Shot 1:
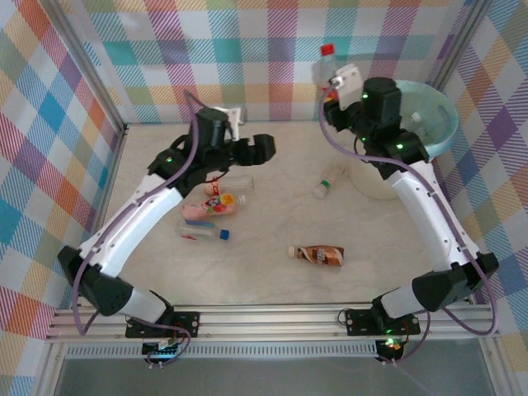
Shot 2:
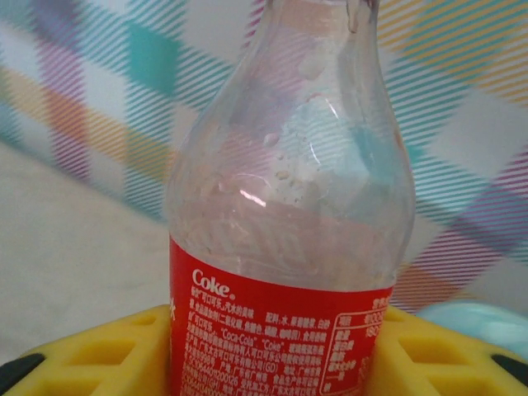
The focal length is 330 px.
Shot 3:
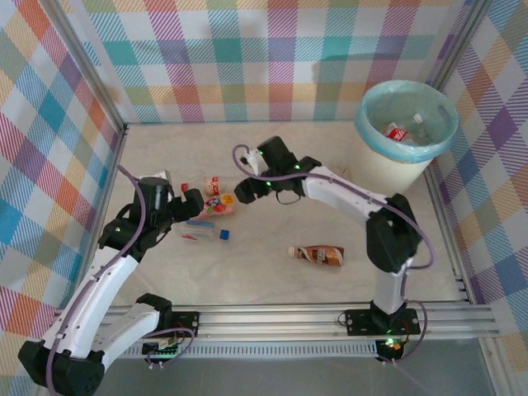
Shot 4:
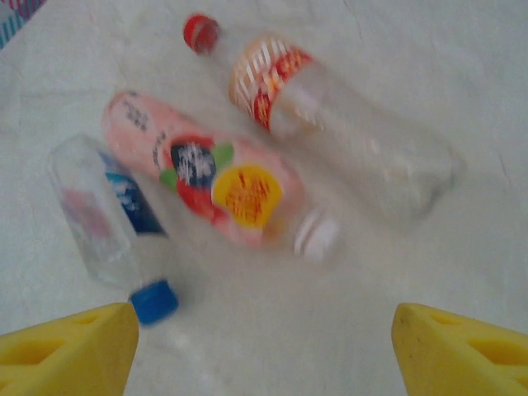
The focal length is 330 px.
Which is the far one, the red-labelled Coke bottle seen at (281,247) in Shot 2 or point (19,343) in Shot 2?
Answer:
Point (19,343) in Shot 2.
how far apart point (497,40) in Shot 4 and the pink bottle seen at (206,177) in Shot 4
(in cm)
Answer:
About 23.9 centimeters.
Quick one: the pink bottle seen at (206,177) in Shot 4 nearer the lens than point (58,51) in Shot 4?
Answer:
Yep.
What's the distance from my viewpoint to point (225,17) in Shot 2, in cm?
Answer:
About 39.8 centimeters.
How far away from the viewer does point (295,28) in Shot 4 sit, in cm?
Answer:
About 29.4 centimeters.
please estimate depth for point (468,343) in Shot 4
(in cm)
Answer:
About 6.8 centimeters.
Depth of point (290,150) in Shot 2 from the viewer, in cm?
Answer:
About 7.0 centimeters.
